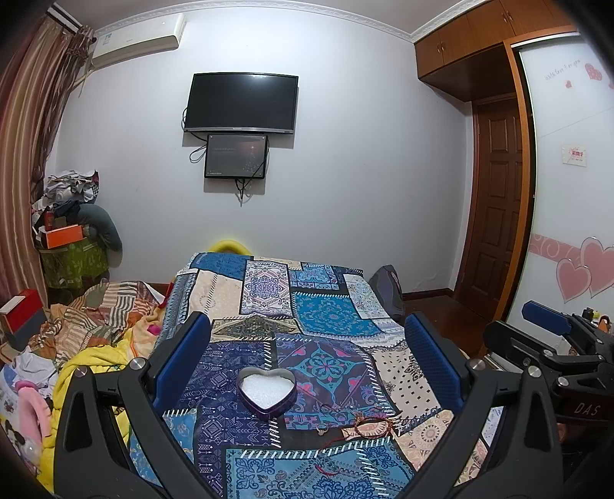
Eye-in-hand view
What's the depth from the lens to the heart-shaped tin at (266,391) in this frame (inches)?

12.8 in

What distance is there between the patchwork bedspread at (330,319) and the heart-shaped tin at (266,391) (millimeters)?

431 mm

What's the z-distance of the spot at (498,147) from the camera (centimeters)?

141.6 cm

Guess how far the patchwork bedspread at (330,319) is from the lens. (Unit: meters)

0.732 m

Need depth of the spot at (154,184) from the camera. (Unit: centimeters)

133.4 cm

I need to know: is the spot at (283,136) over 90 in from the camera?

no

